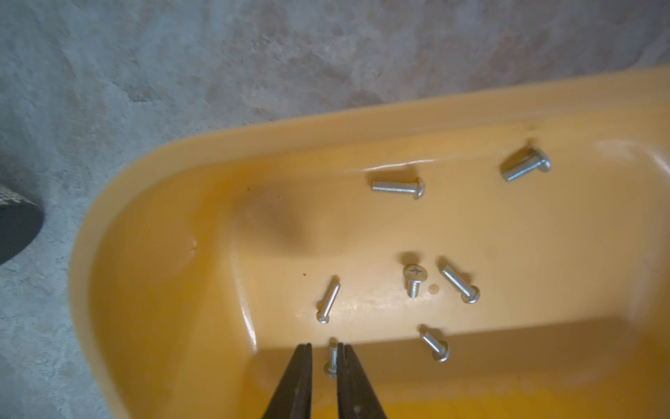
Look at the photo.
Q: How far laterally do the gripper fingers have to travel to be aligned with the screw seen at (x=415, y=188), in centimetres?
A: 3.9 centimetres right.
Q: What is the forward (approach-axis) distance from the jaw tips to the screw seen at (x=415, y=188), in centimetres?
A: Approximately 3.5 centimetres.
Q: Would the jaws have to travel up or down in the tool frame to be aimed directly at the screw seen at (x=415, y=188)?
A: Up.
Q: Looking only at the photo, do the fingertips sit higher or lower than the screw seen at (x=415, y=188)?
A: Lower.
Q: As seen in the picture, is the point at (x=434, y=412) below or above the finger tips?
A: Below.
